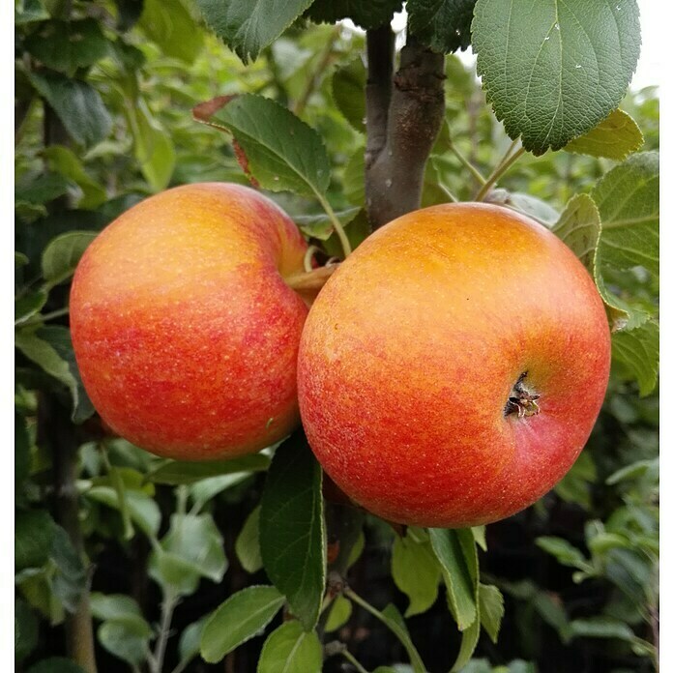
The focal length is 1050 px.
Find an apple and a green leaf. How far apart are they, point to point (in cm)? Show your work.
Apple: at (454, 365), depth ≈ 24.4 cm
Green leaf: at (294, 528), depth ≈ 30.0 cm
Difference in the image plane ≈ 6.2 cm
Depth difference = 30.0 - 24.4 = 5.6 cm
Straight-line distance = sqrt(difference in the image plane^2 + depth difference^2) = sqrt(6.2^2 + 5.6^2) = 8.4 cm
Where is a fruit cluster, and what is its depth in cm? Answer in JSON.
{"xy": [357, 365], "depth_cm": 25.1}
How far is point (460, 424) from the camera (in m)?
0.245
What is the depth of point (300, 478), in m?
0.303
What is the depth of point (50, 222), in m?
0.387
